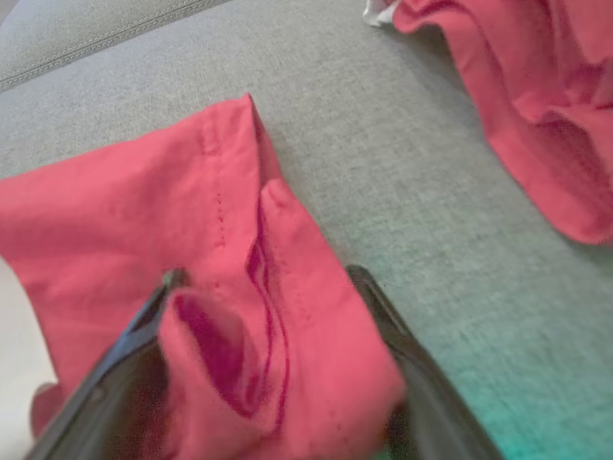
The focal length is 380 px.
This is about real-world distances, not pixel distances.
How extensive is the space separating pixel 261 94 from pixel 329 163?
53 millimetres

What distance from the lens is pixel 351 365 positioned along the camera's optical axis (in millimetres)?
72

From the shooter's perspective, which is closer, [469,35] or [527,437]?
[527,437]

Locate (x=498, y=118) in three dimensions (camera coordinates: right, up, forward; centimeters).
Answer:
(5.3, 3.1, 11.5)

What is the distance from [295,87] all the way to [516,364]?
0.122 metres

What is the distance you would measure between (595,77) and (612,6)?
17 mm

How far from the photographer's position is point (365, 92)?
0.146m

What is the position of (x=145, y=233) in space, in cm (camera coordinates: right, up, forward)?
(-4.4, -0.1, 10.1)

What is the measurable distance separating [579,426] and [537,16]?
0.315 ft

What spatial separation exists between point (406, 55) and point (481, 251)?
0.309 ft

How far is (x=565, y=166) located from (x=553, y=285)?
0.031 metres

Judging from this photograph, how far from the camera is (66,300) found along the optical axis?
8.9 cm

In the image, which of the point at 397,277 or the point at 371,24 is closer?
the point at 397,277

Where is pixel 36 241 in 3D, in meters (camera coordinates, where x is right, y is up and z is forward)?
(-0.074, -0.003, 0.097)

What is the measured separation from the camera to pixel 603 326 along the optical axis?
0.084 meters

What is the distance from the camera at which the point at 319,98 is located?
0.148 metres

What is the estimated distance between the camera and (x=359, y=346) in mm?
74

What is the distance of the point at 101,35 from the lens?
0.395 metres

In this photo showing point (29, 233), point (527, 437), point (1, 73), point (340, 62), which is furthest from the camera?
point (1, 73)

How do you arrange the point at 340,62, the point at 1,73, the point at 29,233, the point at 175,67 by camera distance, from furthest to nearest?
the point at 1,73, the point at 175,67, the point at 340,62, the point at 29,233

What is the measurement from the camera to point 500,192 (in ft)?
0.358

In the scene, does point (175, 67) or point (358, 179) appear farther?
point (175, 67)

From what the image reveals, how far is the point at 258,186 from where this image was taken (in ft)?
0.346
